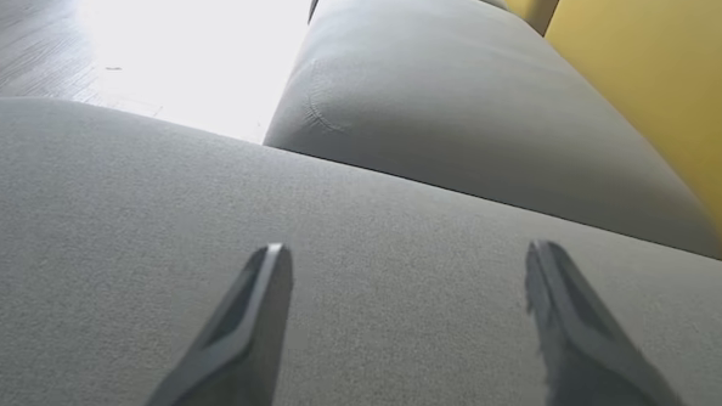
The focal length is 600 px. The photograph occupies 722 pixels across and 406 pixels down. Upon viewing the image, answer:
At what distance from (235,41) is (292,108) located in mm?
1115

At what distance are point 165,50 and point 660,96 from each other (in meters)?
1.166

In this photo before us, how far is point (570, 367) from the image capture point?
81mm

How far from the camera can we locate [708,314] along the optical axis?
0.406 meters

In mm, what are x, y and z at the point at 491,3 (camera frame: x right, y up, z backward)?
(336, 516, -1490)

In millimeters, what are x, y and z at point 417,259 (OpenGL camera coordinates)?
(35, -35, -373)

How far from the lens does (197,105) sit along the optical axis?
1314 millimetres

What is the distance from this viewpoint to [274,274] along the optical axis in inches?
3.89

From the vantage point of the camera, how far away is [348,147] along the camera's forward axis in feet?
2.092

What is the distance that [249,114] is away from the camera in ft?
4.429

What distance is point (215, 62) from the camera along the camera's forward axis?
5.074ft

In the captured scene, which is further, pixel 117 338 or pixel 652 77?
pixel 652 77

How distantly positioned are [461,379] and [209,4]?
6.152ft

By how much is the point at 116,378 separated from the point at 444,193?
11.86 inches

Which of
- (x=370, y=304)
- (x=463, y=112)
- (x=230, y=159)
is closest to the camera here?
(x=370, y=304)

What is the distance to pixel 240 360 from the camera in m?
0.082

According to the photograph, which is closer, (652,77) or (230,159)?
(230,159)

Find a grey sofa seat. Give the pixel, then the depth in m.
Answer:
(453, 100), 0.716 m
